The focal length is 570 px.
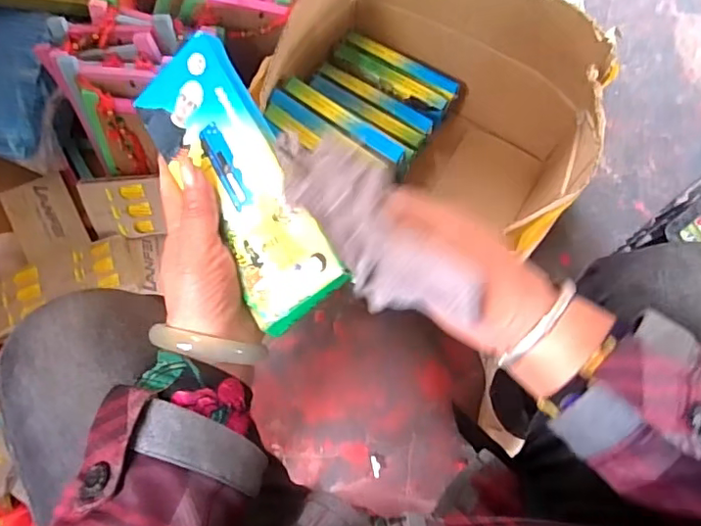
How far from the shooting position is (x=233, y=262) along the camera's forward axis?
345mm

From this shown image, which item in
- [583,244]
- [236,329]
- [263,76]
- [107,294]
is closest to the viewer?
[236,329]

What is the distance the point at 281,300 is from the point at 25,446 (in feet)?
0.63

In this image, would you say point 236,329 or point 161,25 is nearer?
point 236,329

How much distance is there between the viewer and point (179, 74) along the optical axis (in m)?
0.36

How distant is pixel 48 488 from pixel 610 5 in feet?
3.46

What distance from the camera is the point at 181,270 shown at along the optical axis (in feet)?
1.11

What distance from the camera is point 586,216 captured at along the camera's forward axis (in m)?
0.87

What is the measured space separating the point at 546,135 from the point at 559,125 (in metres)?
0.03

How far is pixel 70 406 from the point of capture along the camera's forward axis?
353 mm

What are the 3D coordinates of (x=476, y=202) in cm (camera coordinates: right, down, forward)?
(19.3, -9.3, 88.0)

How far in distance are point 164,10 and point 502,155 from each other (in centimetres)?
51.8

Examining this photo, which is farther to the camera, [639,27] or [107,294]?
[639,27]

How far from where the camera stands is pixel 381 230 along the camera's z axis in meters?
0.30

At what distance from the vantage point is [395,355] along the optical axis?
0.81 metres

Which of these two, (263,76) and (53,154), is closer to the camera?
(263,76)

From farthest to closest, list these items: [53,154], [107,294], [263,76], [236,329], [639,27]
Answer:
[639,27]
[53,154]
[263,76]
[107,294]
[236,329]

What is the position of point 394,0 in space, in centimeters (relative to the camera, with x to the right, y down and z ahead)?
(5.9, -35.8, 78.9)

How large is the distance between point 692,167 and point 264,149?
2.710 feet

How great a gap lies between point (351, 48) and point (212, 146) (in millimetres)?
570

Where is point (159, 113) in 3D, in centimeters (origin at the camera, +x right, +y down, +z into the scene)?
(-12.6, -9.8, 37.3)

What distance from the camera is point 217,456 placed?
0.33 meters

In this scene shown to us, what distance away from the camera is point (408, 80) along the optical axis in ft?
2.78
